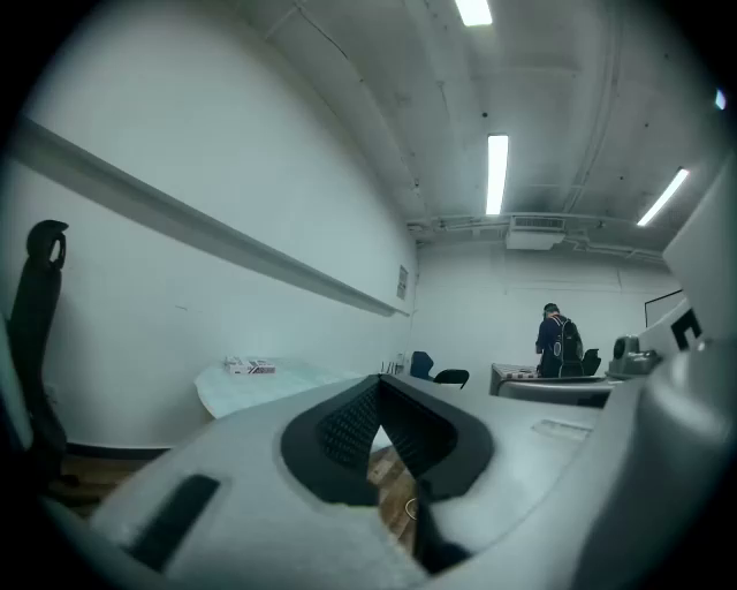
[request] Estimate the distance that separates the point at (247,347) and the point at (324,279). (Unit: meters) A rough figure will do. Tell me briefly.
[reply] About 0.9 metres apart.
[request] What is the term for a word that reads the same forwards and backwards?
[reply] A palindrome
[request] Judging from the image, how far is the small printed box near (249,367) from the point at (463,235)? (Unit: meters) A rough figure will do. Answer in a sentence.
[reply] My estimate is 3.9 metres.
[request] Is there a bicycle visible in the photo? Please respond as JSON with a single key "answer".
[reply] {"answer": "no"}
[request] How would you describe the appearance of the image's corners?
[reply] The corners are dark, as the wide-angle view is surrounded by a black vignette.
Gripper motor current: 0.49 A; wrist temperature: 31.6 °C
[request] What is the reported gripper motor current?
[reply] 0.49 A
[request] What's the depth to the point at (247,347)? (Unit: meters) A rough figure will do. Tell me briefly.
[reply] 1.0 metres from the camera.
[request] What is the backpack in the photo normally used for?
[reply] It is normally used for carrying personal belongings on one's back.
